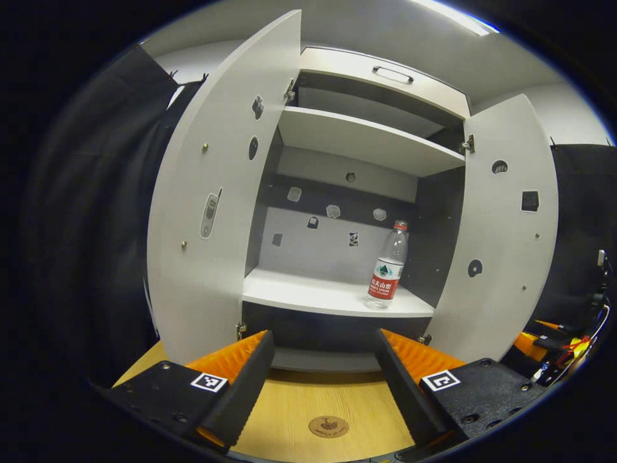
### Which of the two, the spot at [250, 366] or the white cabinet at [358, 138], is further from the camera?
The white cabinet at [358, 138]

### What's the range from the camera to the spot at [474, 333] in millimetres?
246 mm

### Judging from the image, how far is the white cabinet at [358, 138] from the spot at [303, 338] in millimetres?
638 mm

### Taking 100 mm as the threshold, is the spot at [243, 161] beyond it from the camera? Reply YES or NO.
YES

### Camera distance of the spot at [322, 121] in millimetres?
417 mm

